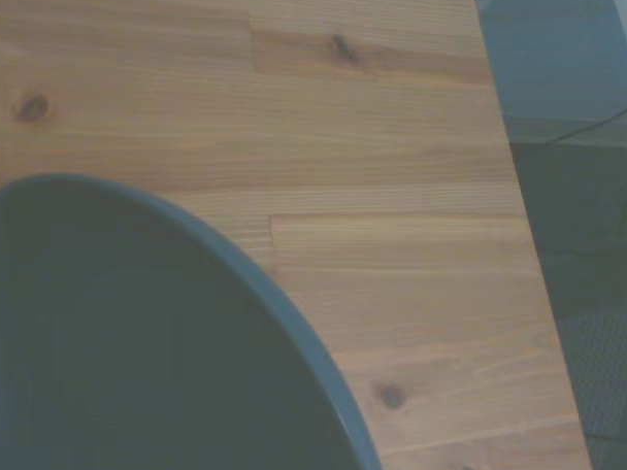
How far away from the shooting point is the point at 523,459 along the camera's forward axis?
1.217 feet

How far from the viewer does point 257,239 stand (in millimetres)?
358

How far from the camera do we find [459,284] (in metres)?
0.394

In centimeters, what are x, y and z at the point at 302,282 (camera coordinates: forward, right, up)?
(35.9, -0.6, -2.7)

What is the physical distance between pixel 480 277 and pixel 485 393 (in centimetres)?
7.1

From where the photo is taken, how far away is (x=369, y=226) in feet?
1.265

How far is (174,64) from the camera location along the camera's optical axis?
1.232ft

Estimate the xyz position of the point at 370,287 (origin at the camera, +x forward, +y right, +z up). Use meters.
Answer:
(0.372, 0.034, -0.031)

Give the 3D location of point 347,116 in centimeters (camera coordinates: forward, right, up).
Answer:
(40.6, 2.1, 7.6)

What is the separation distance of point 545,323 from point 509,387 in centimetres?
5.2

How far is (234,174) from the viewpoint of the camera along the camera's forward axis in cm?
36.6

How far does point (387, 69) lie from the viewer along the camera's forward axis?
0.430 m

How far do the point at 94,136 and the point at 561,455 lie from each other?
32.6 centimetres

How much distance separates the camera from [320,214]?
0.377 meters

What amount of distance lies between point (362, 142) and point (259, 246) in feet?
0.334

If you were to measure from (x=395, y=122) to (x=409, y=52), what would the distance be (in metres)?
0.059

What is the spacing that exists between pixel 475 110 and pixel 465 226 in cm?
9.0

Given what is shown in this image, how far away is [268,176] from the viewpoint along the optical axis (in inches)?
14.69
